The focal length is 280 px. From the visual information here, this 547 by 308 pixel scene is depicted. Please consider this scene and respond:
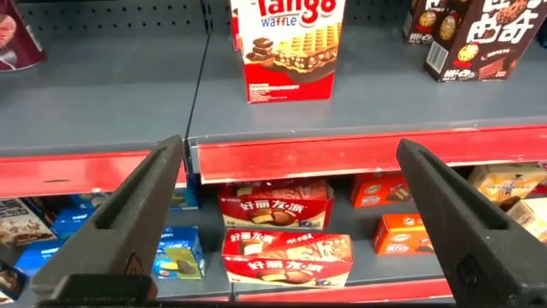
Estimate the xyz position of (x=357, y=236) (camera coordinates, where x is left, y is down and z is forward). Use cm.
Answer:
(-19.7, 19.0, 64.1)

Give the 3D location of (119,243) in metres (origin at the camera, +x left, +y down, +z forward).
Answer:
(0.039, 0.023, 0.070)

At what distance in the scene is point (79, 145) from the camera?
0.888ft

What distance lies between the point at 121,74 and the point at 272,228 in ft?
1.475

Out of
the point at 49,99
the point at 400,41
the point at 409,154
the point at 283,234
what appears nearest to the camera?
the point at 409,154

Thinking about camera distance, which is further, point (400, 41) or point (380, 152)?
point (400, 41)

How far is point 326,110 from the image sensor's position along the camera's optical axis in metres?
0.310

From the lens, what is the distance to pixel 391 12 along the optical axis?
19.41 inches

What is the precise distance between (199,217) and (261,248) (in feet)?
0.742

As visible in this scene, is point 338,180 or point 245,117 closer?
point 245,117

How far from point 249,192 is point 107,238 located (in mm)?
536

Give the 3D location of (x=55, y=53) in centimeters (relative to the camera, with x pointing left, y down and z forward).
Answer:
(33.1, -15.4, 42.4)

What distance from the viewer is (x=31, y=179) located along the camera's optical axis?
27.1 centimetres

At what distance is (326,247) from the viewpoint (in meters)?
0.515

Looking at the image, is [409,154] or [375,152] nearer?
[409,154]

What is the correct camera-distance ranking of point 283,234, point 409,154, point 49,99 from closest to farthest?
point 409,154 < point 49,99 < point 283,234

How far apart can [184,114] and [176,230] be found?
0.286m

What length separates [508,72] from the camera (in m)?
0.340

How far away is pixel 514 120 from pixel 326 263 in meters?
0.356

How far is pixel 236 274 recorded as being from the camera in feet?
1.767

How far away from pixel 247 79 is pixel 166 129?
0.326 feet

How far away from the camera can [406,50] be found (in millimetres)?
421

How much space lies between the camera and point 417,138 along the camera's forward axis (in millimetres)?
284
